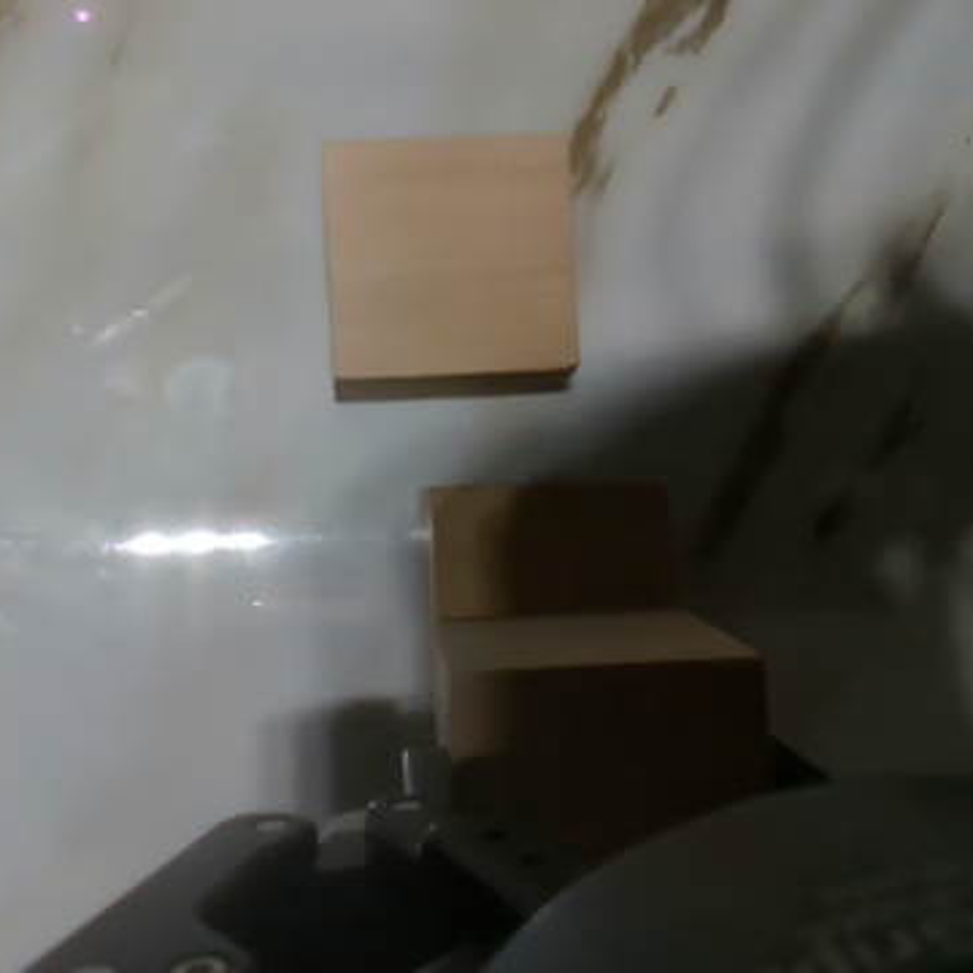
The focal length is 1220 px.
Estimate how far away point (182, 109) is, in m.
0.29
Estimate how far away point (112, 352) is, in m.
0.29
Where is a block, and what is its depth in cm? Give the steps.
Position in the image: (447, 206)
Edges: (327, 267), (570, 253)
Apparent span = sqrt((570 - 327)^2 + (267 - 253)^2) = 243 px
Real span ≈ 4.9 cm
Depth = focal length * real span / apparent span = 1220 * 4.9 / 243 = 24.6 cm
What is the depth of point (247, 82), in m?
0.29
